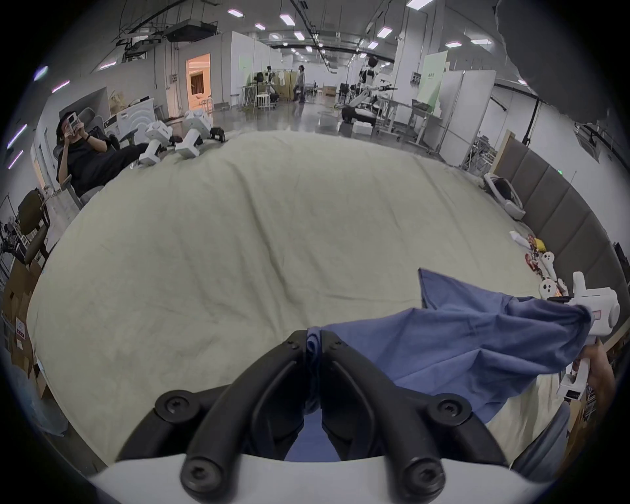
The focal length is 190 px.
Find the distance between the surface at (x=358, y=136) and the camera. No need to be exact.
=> 2.61m
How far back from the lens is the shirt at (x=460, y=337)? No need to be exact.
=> 0.19m
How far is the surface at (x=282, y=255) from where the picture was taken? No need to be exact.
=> 0.27m
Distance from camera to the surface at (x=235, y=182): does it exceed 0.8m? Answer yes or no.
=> No
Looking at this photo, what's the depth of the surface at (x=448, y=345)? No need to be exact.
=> 0.18m
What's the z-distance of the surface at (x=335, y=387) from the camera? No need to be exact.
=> 0.07m
